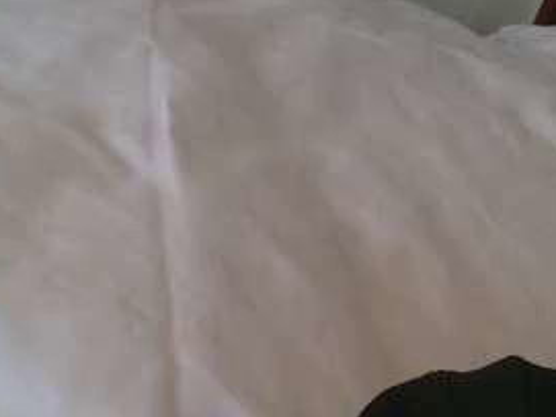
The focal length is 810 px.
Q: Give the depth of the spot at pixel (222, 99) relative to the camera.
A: 54.6 cm.
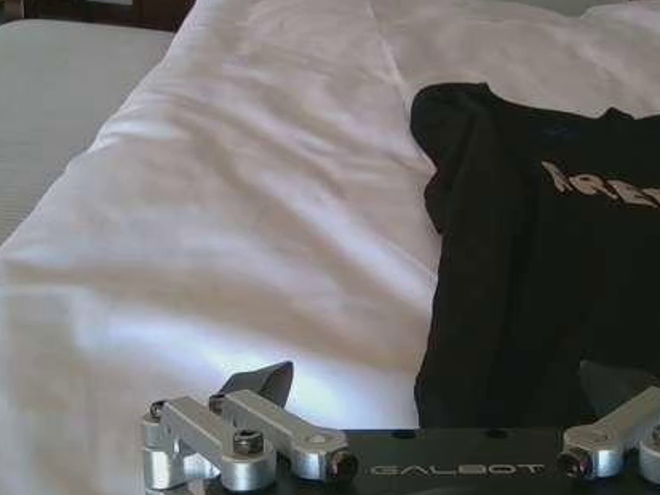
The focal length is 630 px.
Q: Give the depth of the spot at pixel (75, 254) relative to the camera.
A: 40.2 cm.
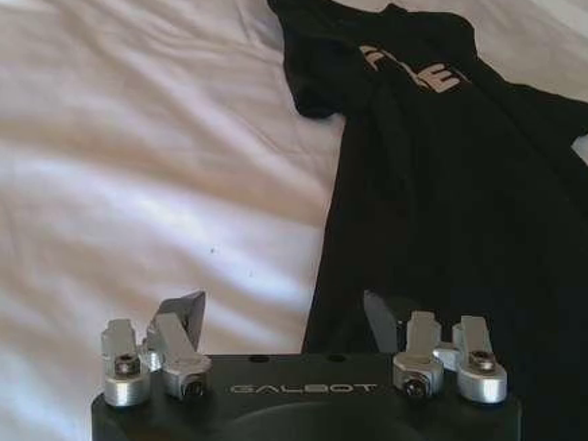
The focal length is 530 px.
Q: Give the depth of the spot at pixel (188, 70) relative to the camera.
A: 48.6 cm.
